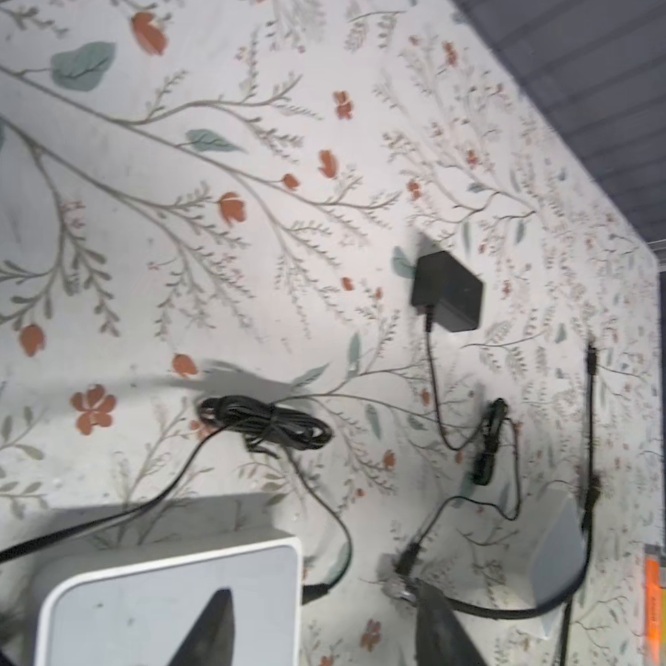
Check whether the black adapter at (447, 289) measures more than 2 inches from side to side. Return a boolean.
false
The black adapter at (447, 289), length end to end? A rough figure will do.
approximately 2 inches
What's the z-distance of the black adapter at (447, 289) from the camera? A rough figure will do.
approximately 12 inches
